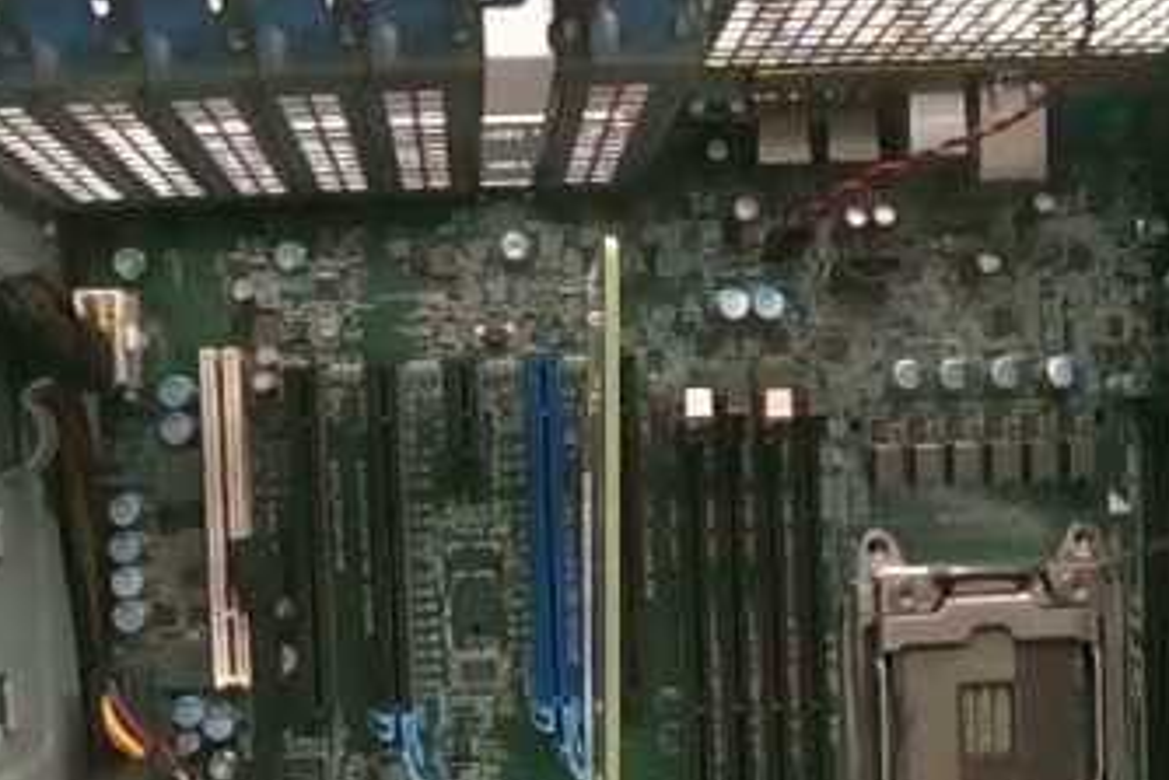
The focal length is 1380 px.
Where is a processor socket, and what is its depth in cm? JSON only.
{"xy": [981, 729], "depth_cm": 36.6}
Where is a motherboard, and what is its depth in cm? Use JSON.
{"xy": [943, 438], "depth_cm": 36.6}
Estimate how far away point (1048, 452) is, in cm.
36.2
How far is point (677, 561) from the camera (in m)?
0.364
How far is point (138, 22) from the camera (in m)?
0.245
